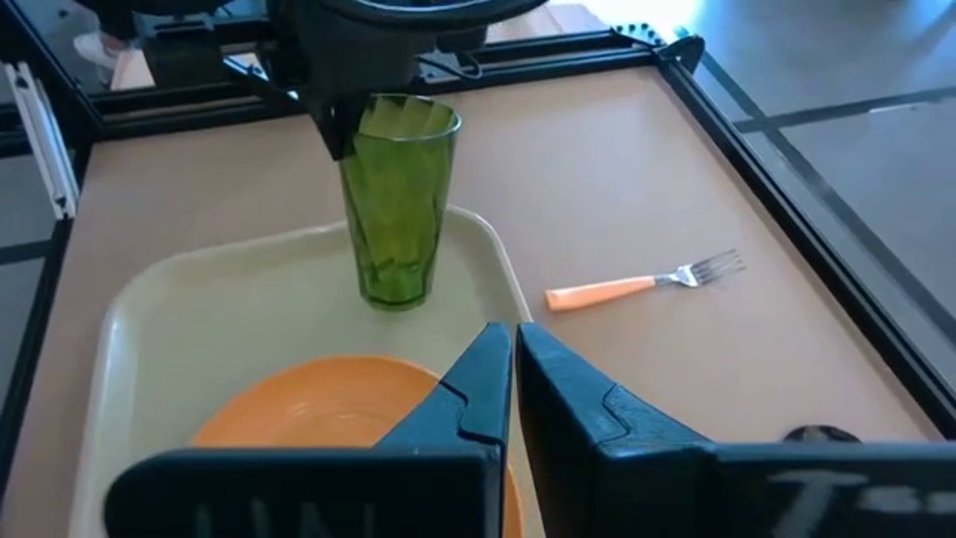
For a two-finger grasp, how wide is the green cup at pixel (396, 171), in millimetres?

Around 76 mm.

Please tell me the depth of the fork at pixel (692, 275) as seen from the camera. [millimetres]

Around 504 mm.

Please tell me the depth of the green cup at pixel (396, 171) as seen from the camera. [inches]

Around 13.0 in.

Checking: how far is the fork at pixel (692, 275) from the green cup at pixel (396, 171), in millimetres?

Around 337 mm.

